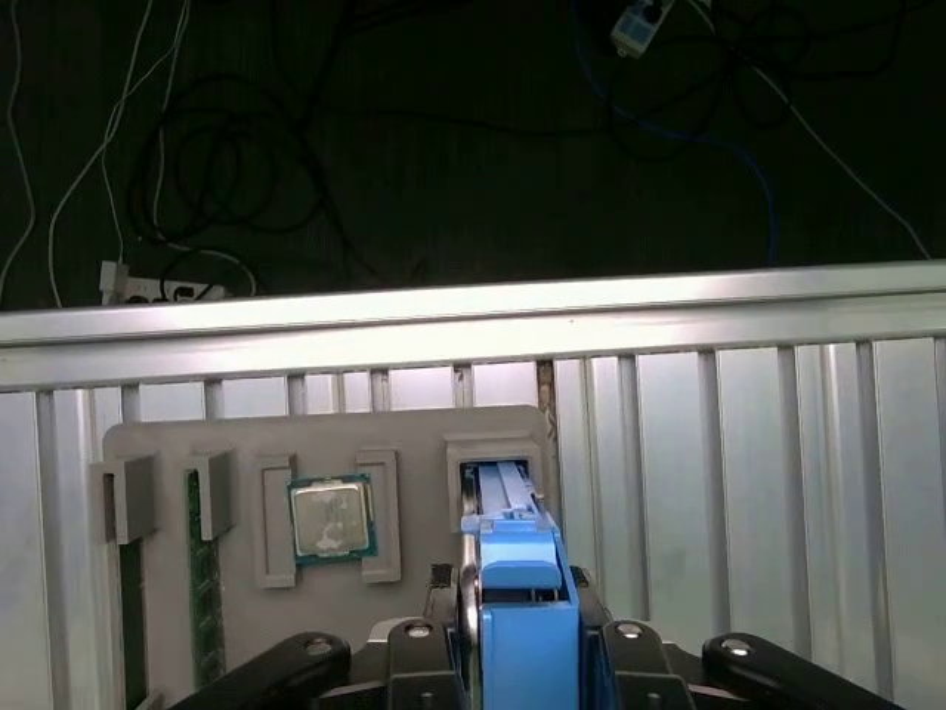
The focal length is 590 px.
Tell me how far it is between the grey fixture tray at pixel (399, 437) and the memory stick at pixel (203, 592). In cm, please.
10.9 cm

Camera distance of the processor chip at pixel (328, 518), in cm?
26.1 cm

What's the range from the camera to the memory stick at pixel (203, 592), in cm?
25.6 cm

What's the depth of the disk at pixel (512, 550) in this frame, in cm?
13.6 cm

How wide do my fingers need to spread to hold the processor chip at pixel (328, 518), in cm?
3.6 cm

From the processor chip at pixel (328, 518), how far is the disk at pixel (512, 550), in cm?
14.7 cm

